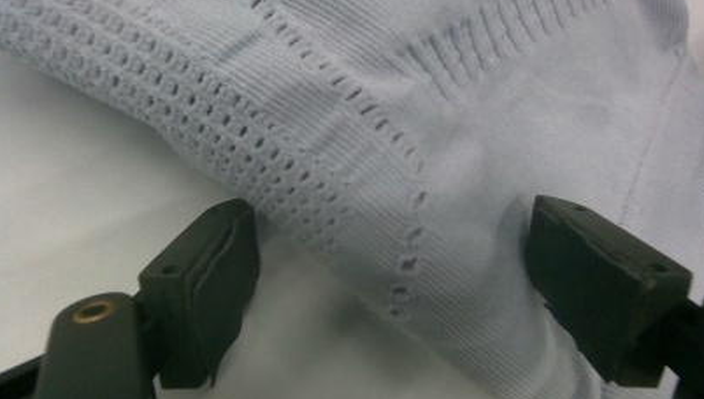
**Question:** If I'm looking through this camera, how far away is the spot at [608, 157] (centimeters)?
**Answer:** 13.6 centimeters

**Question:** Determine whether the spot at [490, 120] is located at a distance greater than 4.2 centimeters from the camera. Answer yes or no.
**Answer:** Yes

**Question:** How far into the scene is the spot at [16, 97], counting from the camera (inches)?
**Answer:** 3.9 inches

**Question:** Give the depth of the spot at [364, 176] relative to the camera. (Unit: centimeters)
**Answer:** 7.7 centimeters

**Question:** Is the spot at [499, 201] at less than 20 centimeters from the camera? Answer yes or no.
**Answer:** Yes

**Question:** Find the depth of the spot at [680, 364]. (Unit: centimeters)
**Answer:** 6.0 centimeters

